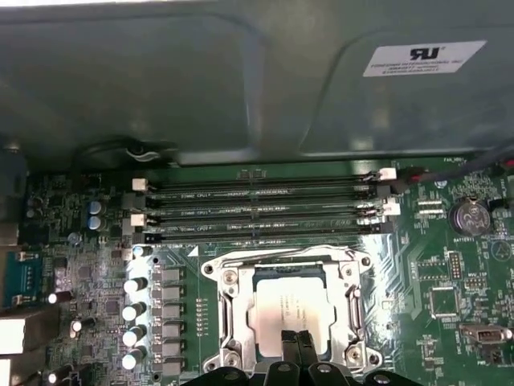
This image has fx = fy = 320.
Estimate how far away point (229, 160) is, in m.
0.197
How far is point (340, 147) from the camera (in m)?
0.183
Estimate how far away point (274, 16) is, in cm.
7.6
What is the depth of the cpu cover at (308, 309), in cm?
18.4
